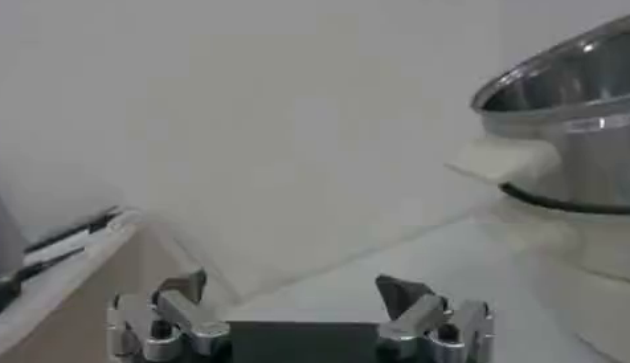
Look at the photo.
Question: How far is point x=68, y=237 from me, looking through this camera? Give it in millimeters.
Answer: 674 millimeters, roughly.

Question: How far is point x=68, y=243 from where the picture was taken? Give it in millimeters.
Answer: It's roughly 654 millimeters from the lens.

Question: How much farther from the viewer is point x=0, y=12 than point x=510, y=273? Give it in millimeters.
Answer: Close to 108 millimeters.

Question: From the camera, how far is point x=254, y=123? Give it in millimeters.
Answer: Its depth is about 685 millimeters.

